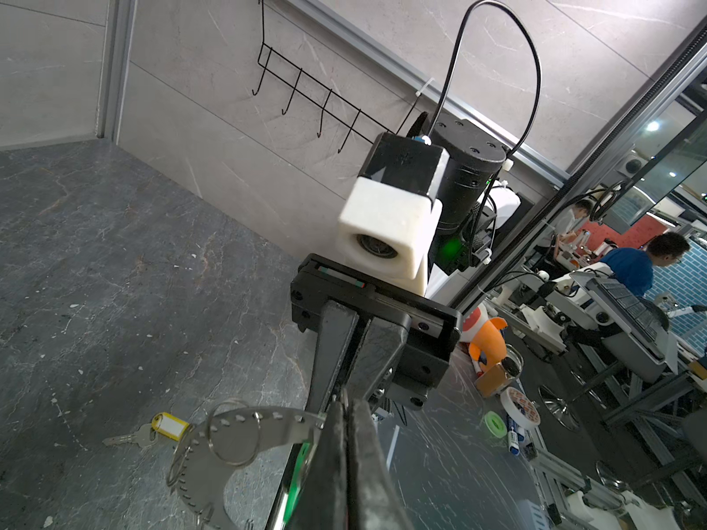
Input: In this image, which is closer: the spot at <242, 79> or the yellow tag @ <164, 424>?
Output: yellow tag @ <164, 424>
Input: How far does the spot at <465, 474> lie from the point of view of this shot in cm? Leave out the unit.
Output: 56.3
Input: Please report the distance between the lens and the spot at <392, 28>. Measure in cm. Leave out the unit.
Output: 57.5
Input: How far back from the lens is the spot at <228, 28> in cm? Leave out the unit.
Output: 62.4
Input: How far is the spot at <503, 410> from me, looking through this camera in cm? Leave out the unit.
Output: 75.2
